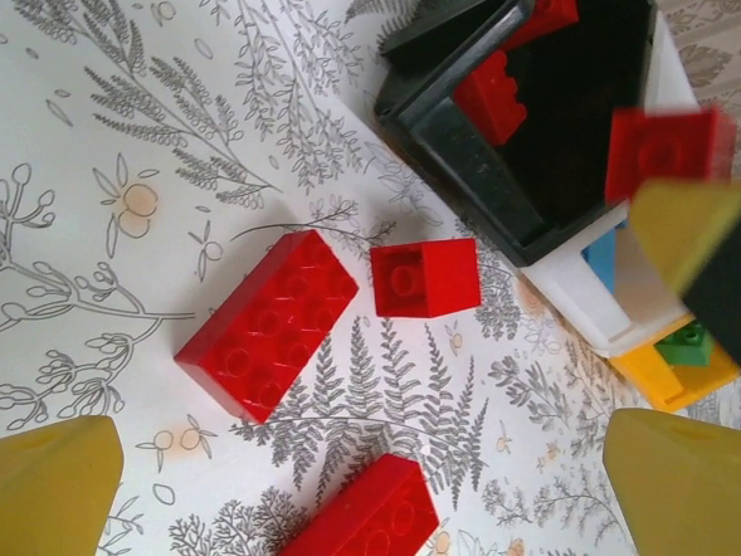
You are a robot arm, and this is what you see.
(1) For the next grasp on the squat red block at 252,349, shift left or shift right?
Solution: The squat red block at 252,349 is positioned to the gripper's left.
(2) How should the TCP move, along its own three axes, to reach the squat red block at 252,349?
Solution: The hand-frame displacement from the fingertips to the squat red block at 252,349 is 3.4 cm left, 2.4 cm down and 5.8 cm forward.
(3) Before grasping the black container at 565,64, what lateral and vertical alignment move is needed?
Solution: You point straight at the black container after moving 13.2 cm right and 4.6 cm up.
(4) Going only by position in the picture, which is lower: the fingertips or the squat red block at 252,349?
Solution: In the picture, the fingertips appear lower than the squat red block at 252,349.
